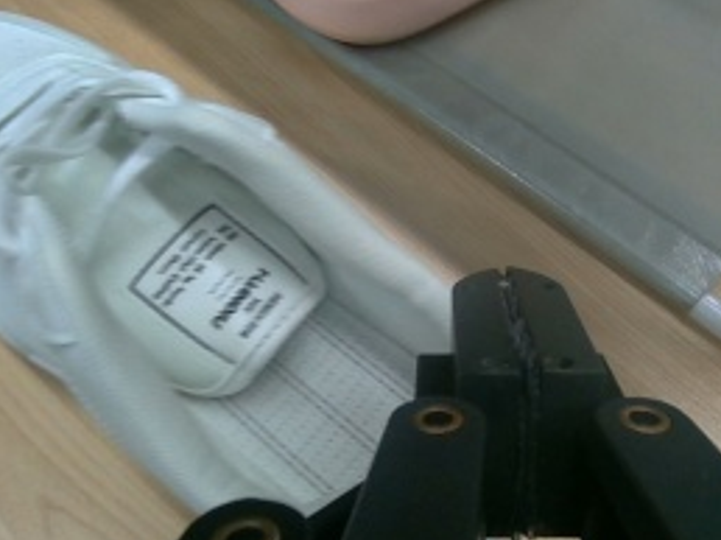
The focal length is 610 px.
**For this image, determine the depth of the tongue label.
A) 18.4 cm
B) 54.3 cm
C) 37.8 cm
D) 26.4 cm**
A)

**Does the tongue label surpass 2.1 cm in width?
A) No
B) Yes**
B)

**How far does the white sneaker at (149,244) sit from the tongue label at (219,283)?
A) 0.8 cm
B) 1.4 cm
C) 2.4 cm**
C)

